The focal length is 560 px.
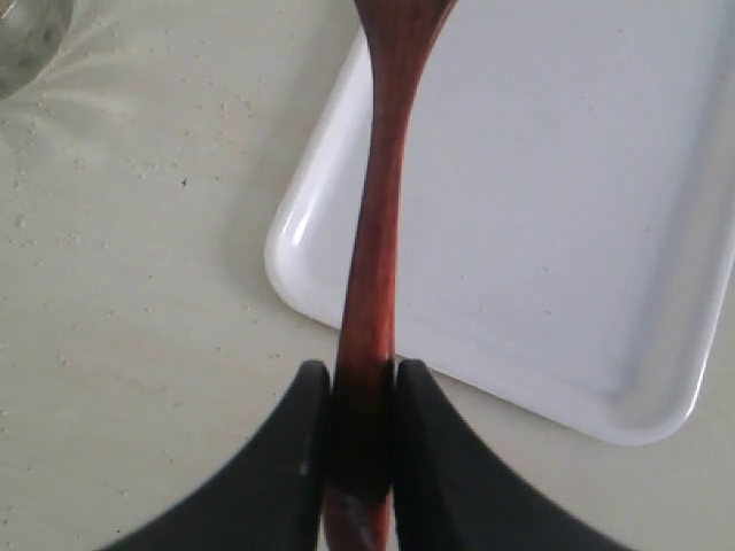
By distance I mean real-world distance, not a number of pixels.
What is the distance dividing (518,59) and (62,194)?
9.58 inches

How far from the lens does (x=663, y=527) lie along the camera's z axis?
0.23 meters

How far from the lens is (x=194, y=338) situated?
0.27 metres

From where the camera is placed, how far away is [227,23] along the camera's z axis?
31.1cm

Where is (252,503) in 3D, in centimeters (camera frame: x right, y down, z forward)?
(-1.4, 3.0, 6.8)

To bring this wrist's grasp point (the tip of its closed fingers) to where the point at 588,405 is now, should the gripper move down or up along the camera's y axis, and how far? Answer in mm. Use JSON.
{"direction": "down", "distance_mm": 35}

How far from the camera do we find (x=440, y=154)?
0.929 ft

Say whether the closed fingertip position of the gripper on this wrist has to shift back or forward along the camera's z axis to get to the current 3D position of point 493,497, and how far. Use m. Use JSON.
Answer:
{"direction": "back", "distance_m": 0.049}

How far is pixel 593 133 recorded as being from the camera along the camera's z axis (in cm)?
28.0

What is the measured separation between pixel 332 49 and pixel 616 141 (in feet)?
0.50

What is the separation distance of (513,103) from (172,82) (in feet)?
0.59

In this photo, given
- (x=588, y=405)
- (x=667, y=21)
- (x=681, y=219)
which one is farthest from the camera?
(x=667, y=21)

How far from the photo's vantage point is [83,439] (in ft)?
0.85

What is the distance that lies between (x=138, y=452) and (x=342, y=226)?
13.9 cm

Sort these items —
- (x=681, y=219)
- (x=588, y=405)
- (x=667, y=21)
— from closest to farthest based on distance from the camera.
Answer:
(x=588, y=405) → (x=681, y=219) → (x=667, y=21)

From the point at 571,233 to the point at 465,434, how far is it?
20.1cm

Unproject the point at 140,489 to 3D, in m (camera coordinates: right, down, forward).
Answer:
(-0.099, 0.105, 0.252)

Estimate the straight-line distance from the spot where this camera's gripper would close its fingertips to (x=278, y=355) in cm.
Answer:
14.9

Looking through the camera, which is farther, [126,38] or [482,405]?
[126,38]

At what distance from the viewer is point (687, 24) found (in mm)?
291

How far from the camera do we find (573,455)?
9.60 inches

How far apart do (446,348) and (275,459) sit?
0.19m

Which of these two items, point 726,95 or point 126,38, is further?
point 126,38

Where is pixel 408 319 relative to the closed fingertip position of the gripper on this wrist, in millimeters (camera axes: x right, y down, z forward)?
(21, 0, 143)

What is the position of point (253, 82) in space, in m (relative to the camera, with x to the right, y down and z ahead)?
(-0.059, -0.090, 0.301)

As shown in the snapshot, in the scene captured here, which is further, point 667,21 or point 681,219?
point 667,21

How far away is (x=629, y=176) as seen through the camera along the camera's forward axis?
10.76 inches
